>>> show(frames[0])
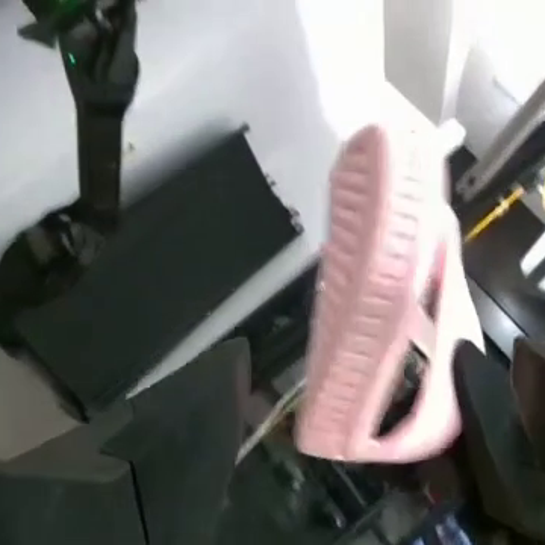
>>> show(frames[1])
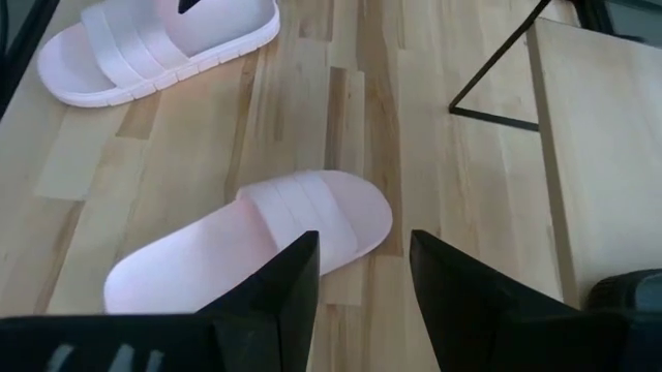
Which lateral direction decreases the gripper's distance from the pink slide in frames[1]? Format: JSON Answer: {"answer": "left"}
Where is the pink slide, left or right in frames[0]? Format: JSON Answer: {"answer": "right"}
